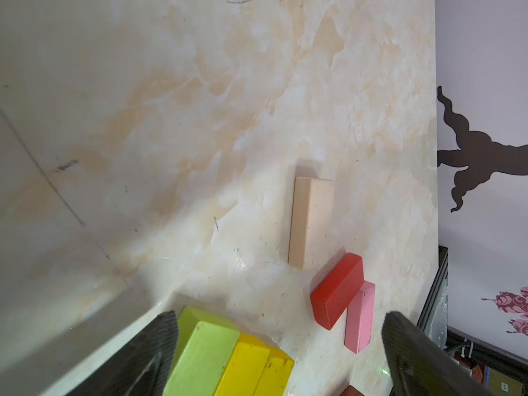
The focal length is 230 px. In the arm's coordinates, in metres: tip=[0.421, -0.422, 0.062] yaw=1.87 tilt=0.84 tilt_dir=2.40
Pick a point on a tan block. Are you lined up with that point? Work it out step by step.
Tan block: at (310, 222)
Going straight down, the gripper lands at: (226, 292)
Offset right in the picture ~ 0.062 m
Offset up in the picture ~ 0.028 m
Picture right, in the arm's axes = (cos(yaw), sin(yaw)) = (cos(1.87), sin(1.87)) = (-0.295, 0.956)
Picture up, in the arm's axes = (-sin(yaw), cos(yaw)) = (-0.956, -0.295)
Move = offset right * picture right + offset up * picture up = 0.062 * (-0.295, 0.956) + 0.028 * (-0.956, -0.295) = (-0.045, 0.051) m
Target = tip + move = (0.421, -0.422) + (-0.045, 0.051) = (0.376, -0.371) m
Distance to move = sqrt((-0.045)**2 + 0.051**2) = 0.068 m
Lined up (within 0.02 m)? 0.068 >= 0.02, so no
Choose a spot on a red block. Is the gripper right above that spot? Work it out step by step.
Red block: at (337, 289)
Going straight down, the gripper lands at: (226, 292)
Offset right in the picture ~ 0.096 m
Offset up in the picture ~ -0.028 m
Picture right, in the arm's axes = (cos(yaw), sin(yaw)) = (cos(1.87), sin(1.87)) = (-0.295, 0.956)
Picture up, in the arm's axes = (-sin(yaw), cos(yaw)) = (-0.956, -0.295)
Move = offset right * picture right + offset up * picture up = 0.096 * (-0.295, 0.956) + (-0.028) * (-0.956, -0.295) = (-0.002, 0.100) m
Target = tip + move = (0.421, -0.422) + (-0.002, 0.100) = (0.419, -0.322) m
Distance to move = sqrt((-0.002)**2 + 0.100**2) = 0.100 m
Lined up (within 0.02 m)? 0.100 >= 0.02, so no
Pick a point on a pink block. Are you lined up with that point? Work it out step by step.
Pink block: at (359, 316)
Going straight down, the gripper lands at: (226, 292)
Offset right in the picture ~ 0.141 m
Offset up in the picture ~ -0.069 m
Picture right, in the arm's axes = (cos(yaw), sin(yaw)) = (cos(1.87), sin(1.87)) = (-0.295, 0.956)
Picture up, in the arm's axes = (-sin(yaw), cos(yaw)) = (-0.956, -0.295)
Move = offset right * picture right + offset up * picture up = 0.141 * (-0.295, 0.956) + (-0.069) * (-0.956, -0.295) = (0.024, 0.155) m
Target = tip + move = (0.421, -0.422) + (0.024, 0.155) = (0.445, -0.267) m
Distance to move = sqrt(0.024**2 + 0.155**2) = 0.157 m
Lined up (within 0.02 m)? 0.157 >= 0.02, so no
